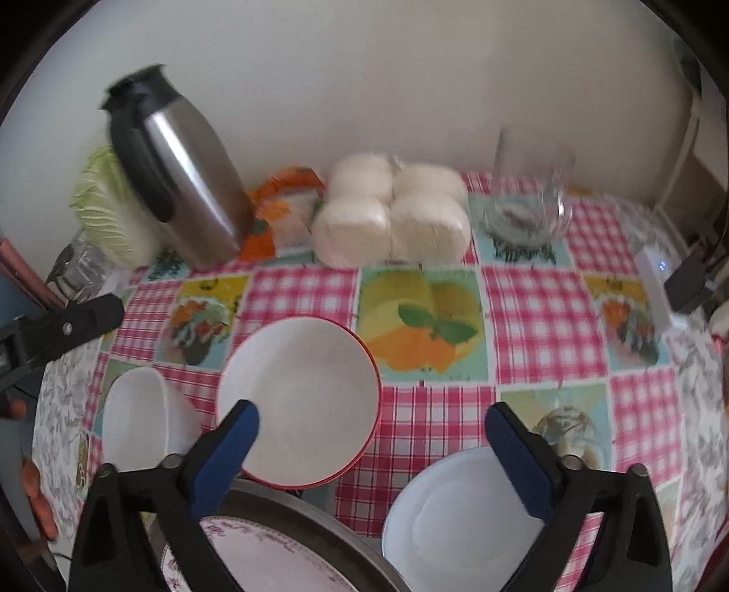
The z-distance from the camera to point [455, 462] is 0.142 m.
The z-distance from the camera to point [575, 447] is 0.167 m.
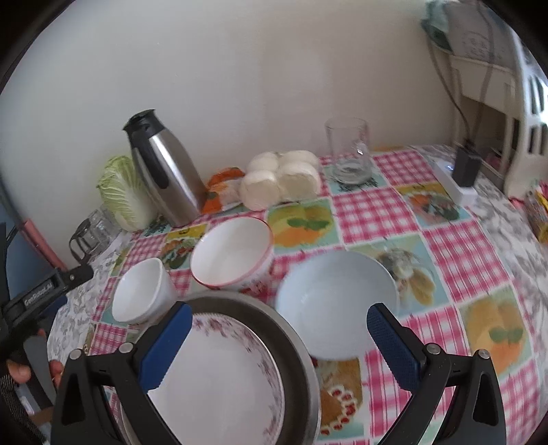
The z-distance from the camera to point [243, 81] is 0.391 m.
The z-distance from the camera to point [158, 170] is 0.316 m.
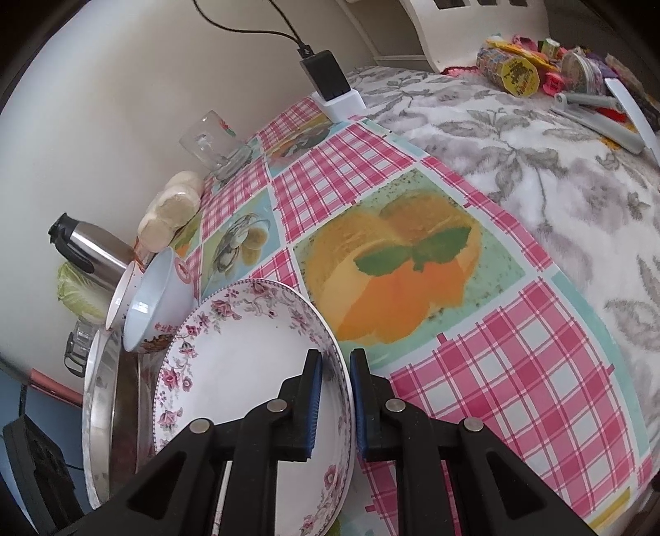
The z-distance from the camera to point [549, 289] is 0.090 m.
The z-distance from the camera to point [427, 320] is 0.118 m.
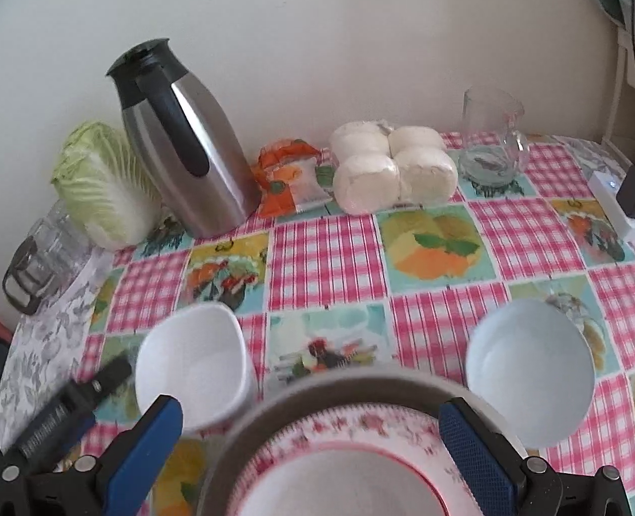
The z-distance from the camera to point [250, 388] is 0.221 m.
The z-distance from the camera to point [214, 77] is 0.412 m.
